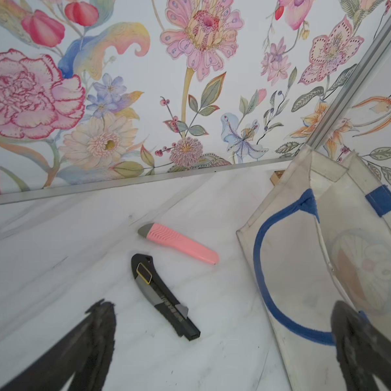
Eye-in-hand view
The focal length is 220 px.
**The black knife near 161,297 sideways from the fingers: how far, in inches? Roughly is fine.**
4in to the left

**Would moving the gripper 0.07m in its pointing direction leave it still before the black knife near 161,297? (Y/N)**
Y

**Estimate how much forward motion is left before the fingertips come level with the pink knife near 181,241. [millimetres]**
about 269mm

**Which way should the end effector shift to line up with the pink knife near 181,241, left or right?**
left

